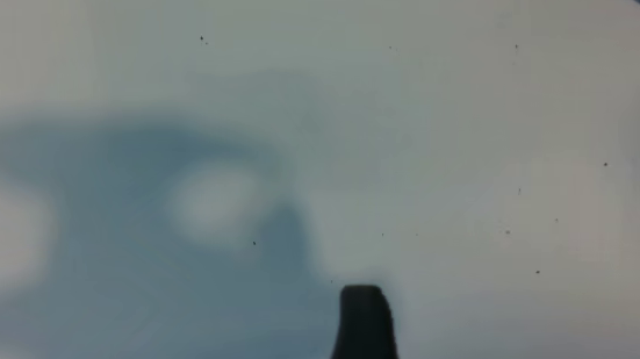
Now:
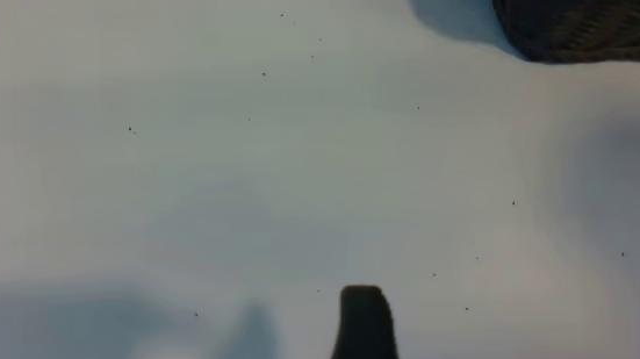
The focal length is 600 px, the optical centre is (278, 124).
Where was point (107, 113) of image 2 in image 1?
[160, 47]
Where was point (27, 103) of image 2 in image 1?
[78, 28]
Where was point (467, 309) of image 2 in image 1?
[512, 304]
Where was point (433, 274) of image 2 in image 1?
[482, 263]
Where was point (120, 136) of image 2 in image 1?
[171, 74]
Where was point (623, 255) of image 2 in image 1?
out of view
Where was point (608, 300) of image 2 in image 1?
out of view
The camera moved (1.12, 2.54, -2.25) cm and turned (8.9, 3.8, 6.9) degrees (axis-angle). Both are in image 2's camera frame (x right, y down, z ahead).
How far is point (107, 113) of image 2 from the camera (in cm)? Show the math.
Same point in image 1: (160, 47)
Lens distortion: small
Without the rotation = (160, 47) rotated by (-8.9, -3.8, -6.9) degrees = (116, 157)
Parallax in y = 157 − 113 = 44 px
Pixels from centre = 157 − 124 = 33 px
Depth = (focal length × move down − pixels from centre × move ahead) ÷ parallax = (600 × 2.54 − 33 × (-2.25)) ÷ 44 = (1524 − (-74.25)) ÷ 44 = 1598.25 ÷ 44 = 36.3 cm
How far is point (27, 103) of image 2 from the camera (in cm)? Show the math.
Same point in image 1: (78, 28)
Lens distortion: small
Without the rotation = (78, 28) rotated by (-8.9, -3.8, -6.9) degrees = (30, 148)
Parallax in y = 148 − 103 = 45 px
Pixels from centre = 148 − 124 = 24 px
Depth = (focal length × move down − pixels from centre × move ahead) ÷ parallax = (600 × 2.54 − 24 × (-2.25)) ÷ 45 = (1524 − (-54)) ÷ 45 = 1578 ÷ 45 = 35.1 cm
